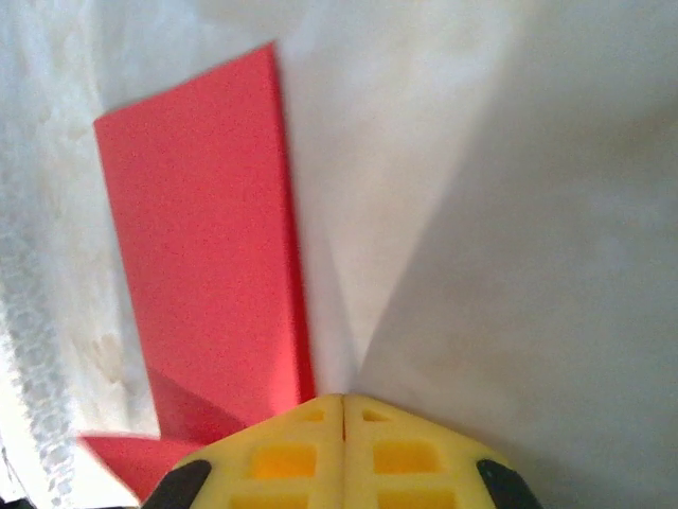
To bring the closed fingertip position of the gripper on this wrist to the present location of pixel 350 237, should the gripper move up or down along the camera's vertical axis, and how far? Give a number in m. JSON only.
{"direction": "up", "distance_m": 0.040}

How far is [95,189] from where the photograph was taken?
0.545ft

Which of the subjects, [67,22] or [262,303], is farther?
[67,22]

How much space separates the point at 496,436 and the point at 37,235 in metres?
0.269

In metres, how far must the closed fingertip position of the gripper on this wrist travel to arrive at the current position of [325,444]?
0.025

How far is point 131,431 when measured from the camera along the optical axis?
7.93 inches

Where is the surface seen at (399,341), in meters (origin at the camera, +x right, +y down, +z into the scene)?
(0.012, 0.016, 0.081)

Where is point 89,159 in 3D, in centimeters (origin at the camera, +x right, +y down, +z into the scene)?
(-9.9, -4.0, 16.4)

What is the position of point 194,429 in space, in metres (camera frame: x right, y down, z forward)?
(-0.052, 0.062, 0.150)

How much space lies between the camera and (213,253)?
116 mm

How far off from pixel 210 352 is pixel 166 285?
29mm

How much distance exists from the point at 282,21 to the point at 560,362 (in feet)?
0.262

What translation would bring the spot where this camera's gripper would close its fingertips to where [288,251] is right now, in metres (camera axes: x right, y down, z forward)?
(-0.012, -0.037, 0.001)

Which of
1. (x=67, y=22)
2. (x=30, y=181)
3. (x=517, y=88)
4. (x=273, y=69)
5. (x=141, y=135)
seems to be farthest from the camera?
(x=30, y=181)

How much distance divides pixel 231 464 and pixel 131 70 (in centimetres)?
12.0

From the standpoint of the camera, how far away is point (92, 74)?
0.146 metres

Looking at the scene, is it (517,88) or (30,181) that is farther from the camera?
(30,181)

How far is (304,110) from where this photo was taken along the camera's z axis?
8.4 cm

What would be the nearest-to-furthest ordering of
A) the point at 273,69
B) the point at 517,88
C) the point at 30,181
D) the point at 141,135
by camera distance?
the point at 517,88, the point at 273,69, the point at 141,135, the point at 30,181

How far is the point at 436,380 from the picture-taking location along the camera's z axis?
7.7cm

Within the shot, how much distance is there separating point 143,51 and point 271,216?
0.070 m

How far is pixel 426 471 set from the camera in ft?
0.233

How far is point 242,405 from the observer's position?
0.123m

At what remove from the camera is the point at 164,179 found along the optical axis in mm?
125

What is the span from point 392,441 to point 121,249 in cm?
13.4

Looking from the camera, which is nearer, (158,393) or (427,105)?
(427,105)

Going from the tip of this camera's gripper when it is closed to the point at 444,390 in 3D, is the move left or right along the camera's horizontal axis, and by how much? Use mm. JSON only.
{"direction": "right", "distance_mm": 19}
